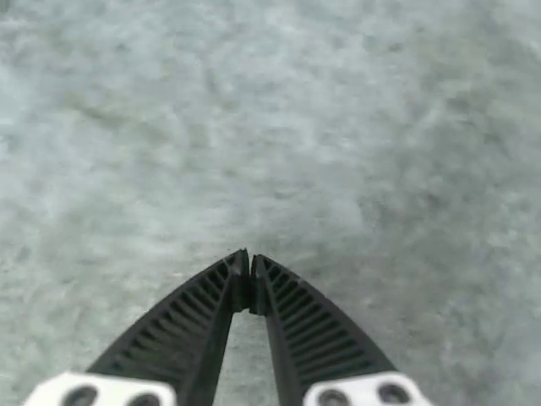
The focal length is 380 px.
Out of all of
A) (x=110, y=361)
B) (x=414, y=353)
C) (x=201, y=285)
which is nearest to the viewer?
(x=110, y=361)

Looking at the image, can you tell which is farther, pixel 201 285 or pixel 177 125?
pixel 177 125

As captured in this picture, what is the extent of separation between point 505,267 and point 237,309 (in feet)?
0.318

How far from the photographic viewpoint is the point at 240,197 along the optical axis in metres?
0.138

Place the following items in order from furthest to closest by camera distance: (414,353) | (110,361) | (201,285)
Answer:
1. (414,353)
2. (201,285)
3. (110,361)

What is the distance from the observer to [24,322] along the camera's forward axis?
13.1 cm

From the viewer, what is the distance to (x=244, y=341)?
0.436 ft

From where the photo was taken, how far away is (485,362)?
0.135 meters

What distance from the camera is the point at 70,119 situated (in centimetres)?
13.8

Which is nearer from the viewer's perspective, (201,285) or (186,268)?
(201,285)

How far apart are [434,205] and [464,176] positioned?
15 millimetres

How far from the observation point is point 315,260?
0.137 m

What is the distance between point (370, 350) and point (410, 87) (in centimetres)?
9.9

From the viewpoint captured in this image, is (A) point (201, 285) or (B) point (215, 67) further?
(B) point (215, 67)

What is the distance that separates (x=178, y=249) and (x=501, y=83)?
13.4cm

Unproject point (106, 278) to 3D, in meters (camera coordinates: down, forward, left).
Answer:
(0.026, 0.134, 0.060)

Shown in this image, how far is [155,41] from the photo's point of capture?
14.3 cm

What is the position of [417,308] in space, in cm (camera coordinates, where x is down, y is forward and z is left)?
(3.7, 13.6, -4.9)

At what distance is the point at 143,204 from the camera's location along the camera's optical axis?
13.7 centimetres

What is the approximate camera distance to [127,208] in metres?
0.136

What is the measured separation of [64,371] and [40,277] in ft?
0.109

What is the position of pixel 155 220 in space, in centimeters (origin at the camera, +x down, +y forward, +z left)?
(0.6, 13.6, 4.4)
